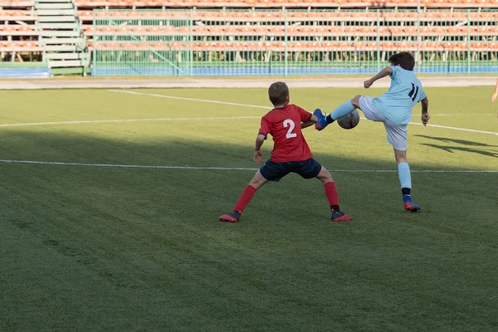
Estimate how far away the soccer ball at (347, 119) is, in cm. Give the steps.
Opposite edges: (339, 125), (359, 113)
Real size ~ 22.6 cm
Size in the image = sqrt((359 - 339)**2 + (125 - 113)**2) = 23 px
Focal length ~ 1920 px
Depth = focal length * real size / size in the image = 1920 * 22.6 / 23 = 1886.6 cm
